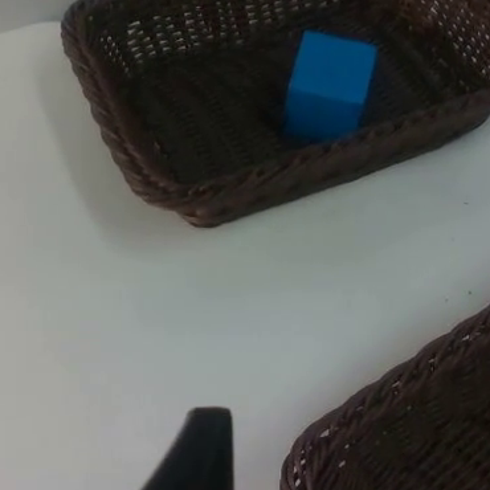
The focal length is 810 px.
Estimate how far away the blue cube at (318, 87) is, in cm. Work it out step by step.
Real span ~ 4.9 cm
Edges: (290, 80), (366, 99)
Span in pixels = sqrt((366 - 290)**2 + (99 - 80)**2) = 78 px
Distance from the camera = focal length * real span / span in pixels = 810 * 4.9 / 78 = 50.9 cm
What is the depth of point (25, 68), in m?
0.610
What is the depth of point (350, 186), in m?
0.553
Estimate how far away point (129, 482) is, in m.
0.437
